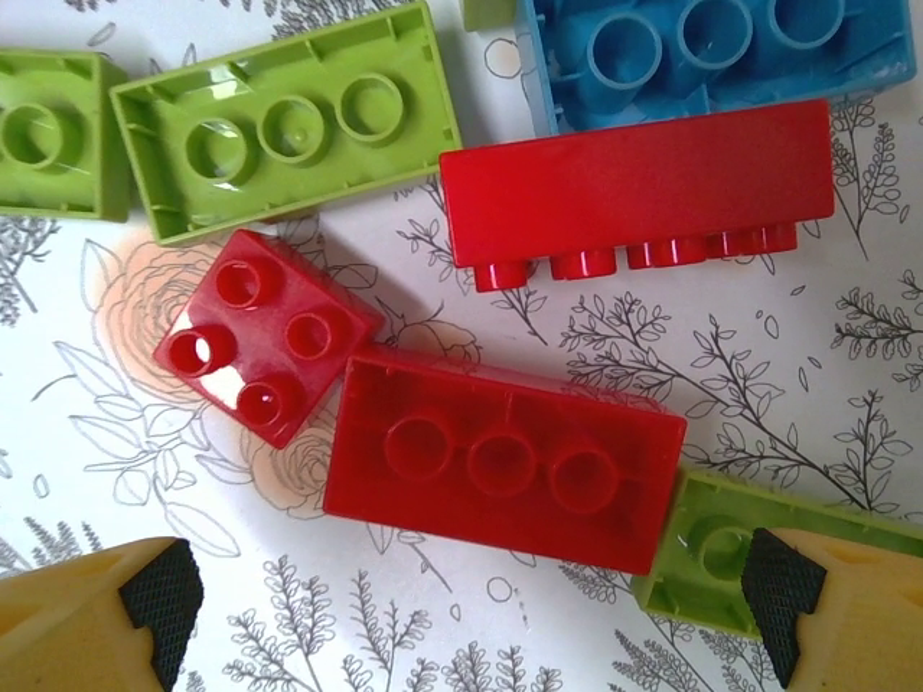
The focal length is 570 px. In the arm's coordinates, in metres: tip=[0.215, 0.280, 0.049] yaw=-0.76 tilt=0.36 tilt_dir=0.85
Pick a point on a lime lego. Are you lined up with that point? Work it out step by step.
Lime lego: at (290, 130)
Where the gripper would land: (472, 523)
Offset right in the image: about -0.037 m
Offset up in the image: about 0.078 m
Image right, in the arm's axes = (cos(yaw), sin(yaw)) = (cos(-0.76), sin(-0.76)) = (0.725, -0.689)
Image up, in the arm's axes = (-sin(yaw), cos(yaw)) = (0.689, 0.725)
Move = offset right * image right + offset up * image up = -0.037 * (0.725, -0.689) + 0.078 * (0.689, 0.725) = (0.027, 0.082) m
Goal = tip + move = (0.215, 0.280) + (0.027, 0.082) = (0.242, 0.362) m
Distance to move = sqrt(0.027^2 + 0.082^2) = 0.086 m
Lined up (within 0.02 m)? 0.086 >= 0.02, so no
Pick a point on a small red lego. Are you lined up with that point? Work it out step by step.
Small red lego: at (267, 335)
Where the gripper would land: (472, 523)
Offset right in the image: about -0.040 m
Offset up in the image: about 0.036 m
Image right, in the arm's axes = (cos(yaw), sin(yaw)) = (cos(-0.76), sin(-0.76)) = (0.725, -0.689)
Image up, in the arm's axes = (-sin(yaw), cos(yaw)) = (0.689, 0.725)
Move = offset right * image right + offset up * image up = -0.040 * (0.725, -0.689) + 0.036 * (0.689, 0.725) = (-0.004, 0.054) m
Goal = tip + move = (0.215, 0.280) + (-0.004, 0.054) = (0.211, 0.334) m
Distance to move = sqrt((-0.004)^2 + 0.054^2) = 0.054 m
Lined up (within 0.02 m)? 0.054 >= 0.02, so no
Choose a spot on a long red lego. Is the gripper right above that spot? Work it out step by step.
Long red lego: at (502, 460)
Where the gripper would land: (472, 523)
Offset right in the image: about 0.005 m
Offset up in the image: about 0.013 m
Image right, in the arm's axes = (cos(yaw), sin(yaw)) = (cos(-0.76), sin(-0.76)) = (0.725, -0.689)
Image up, in the arm's axes = (-sin(yaw), cos(yaw)) = (0.689, 0.725)
Move = offset right * image right + offset up * image up = 0.005 * (0.725, -0.689) + 0.013 * (0.689, 0.725) = (0.013, 0.006) m
Goal = tip + move = (0.215, 0.280) + (0.013, 0.006) = (0.228, 0.286) m
Distance to move = sqrt(0.013^2 + 0.006^2) = 0.014 m
Lined up (within 0.02 m)? 0.014 < 0.02, so yes
